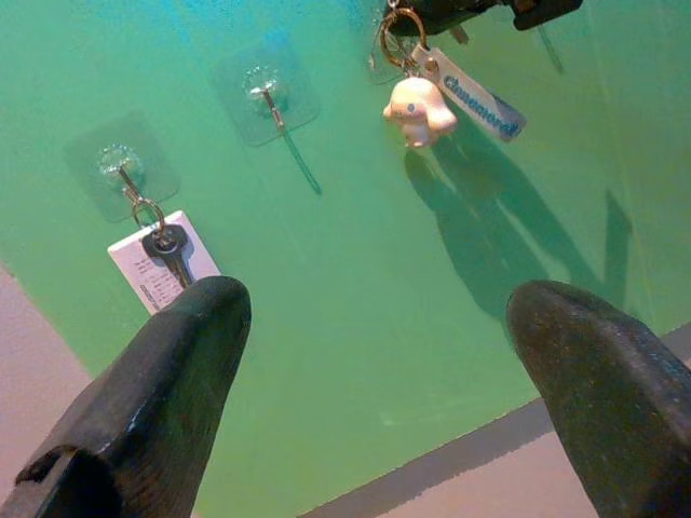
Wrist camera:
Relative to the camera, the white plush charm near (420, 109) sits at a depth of 25.8 centimetres.
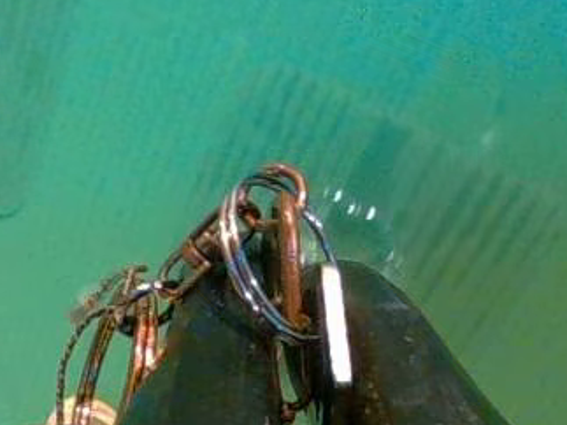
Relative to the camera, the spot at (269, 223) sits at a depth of 10.1 centimetres.
